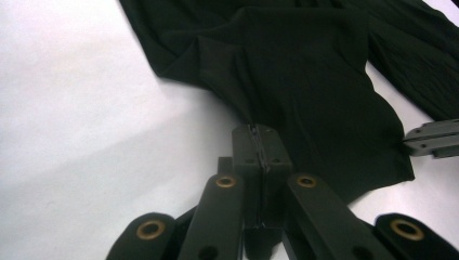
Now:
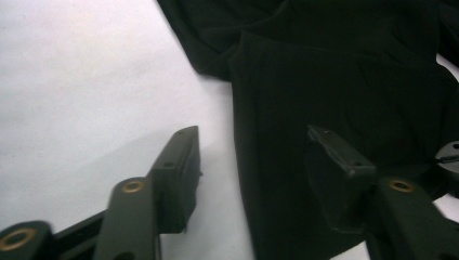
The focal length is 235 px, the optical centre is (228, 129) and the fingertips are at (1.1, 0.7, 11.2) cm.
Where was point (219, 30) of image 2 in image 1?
[178, 33]
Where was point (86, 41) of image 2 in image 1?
[44, 37]
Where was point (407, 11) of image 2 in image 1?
[345, 26]
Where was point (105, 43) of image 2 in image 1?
[64, 40]
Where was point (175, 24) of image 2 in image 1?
[136, 24]
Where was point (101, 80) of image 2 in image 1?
[60, 77]
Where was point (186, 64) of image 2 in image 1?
[146, 65]
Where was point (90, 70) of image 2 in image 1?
[49, 67]
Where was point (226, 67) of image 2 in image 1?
[185, 70]
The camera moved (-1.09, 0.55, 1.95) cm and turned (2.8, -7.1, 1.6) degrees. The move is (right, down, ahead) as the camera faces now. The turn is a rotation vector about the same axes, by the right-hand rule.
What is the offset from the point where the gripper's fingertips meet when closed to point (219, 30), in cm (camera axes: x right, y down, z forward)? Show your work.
Same point in image 1: (178, 33)
Lens distortion: small
Without the rotation = (178, 33) rotated by (-2.8, 7.1, -1.6) degrees = (206, 49)
Parallax in y = 49 - 30 = 19 px
Pixels from centre = 49 - 129 = -80 px
Depth = (focal length · move down - pixels from centre · move ahead) / parallax = (235 · 0.55 - (-80) · 1.95) / 19 = (129.25 - (-156)) / 19 = 285.25 / 19 = 15.0 cm
Right of the camera = (x - centre x) · depth / focal length = (219 - 228) · 15.0 / 235 = -0.6 cm
Down from the camera = (y - centre y) · depth / focal length = (30 - 129) · 15.0 / 235 = -6.3 cm
Offset = (right, down, depth) - fingertips = (-0.6, -6.3, 15.0) - (1.1, 0.7, 11.2) = (-1.7, -7.0, 3.8) cm
Would closing now pinch that exact spot? no
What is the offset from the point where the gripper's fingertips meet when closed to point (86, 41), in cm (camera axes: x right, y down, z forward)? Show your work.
Same point in image 1: (44, 37)
Lens distortion: small
Without the rotation = (44, 37) rotated by (-2.8, 7.1, -1.6) degrees = (87, 61)
Parallax in y = 61 - 41 = 20 px
Pixels from centre = 61 - 129 = -68 px
Depth = (focal length · move down - pixels from centre · move ahead) / parallax = (235 · 0.55 - (-68) · 1.95) / 20 = (129.25 - (-132.6)) / 20 = 261.85 / 20 = 13.1 cm
Right of the camera = (x - centre x) · depth / focal length = (86 - 228) · 13.1 / 235 = -7.9 cm
Down from the camera = (y - centre y) · depth / focal length = (41 - 129) · 13.1 / 235 = -4.9 cm
Offset = (right, down, depth) - fingertips = (-7.9, -4.9, 13.1) - (1.1, 0.7, 11.2) = (-9.0, -5.6, 1.9) cm
Would closing now pinch that exact spot? no
